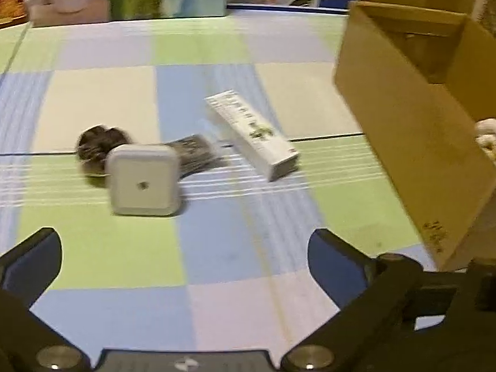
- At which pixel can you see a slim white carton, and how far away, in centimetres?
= column 250, row 134, 46 cm
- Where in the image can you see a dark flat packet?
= column 194, row 156
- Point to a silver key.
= silver key not found
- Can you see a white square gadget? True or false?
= true
